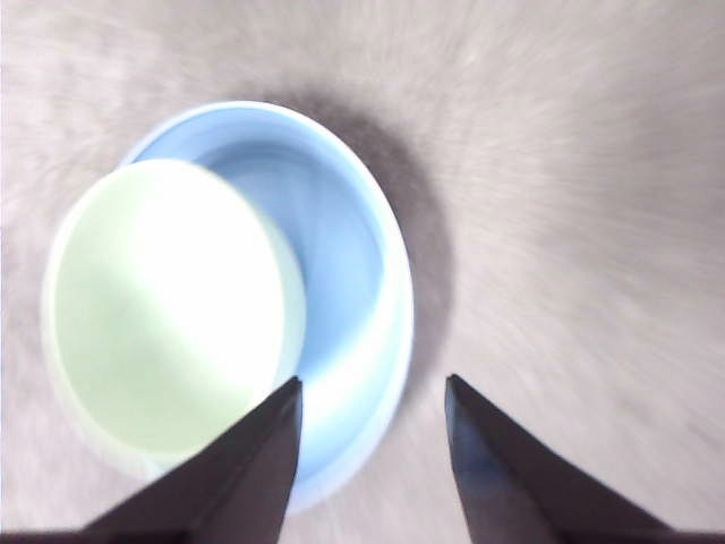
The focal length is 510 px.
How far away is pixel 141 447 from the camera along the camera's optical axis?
23.4 centimetres

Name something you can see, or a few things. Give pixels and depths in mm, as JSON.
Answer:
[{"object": "bowl", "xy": [171, 307], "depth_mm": 269}]

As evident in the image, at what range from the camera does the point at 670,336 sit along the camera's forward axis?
195 mm

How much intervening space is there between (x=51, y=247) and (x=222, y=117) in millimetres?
170

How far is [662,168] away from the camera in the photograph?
0.642ft

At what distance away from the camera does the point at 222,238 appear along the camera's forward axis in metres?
0.25

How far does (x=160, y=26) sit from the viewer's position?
297mm

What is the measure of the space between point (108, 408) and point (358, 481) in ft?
0.41

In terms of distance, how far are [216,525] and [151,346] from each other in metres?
0.22

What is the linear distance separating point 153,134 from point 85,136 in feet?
0.19

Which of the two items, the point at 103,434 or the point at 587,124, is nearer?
the point at 587,124

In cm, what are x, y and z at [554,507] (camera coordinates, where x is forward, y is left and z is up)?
(7.0, -2.5, -3.2)

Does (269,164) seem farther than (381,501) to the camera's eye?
Yes

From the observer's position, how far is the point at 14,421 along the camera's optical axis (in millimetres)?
352

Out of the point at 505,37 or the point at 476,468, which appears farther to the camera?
the point at 505,37

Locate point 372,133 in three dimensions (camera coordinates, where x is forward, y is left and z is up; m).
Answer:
(0.244, 0.000, 0.066)

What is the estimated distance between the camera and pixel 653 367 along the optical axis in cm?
19.8

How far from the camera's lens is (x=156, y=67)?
299 mm
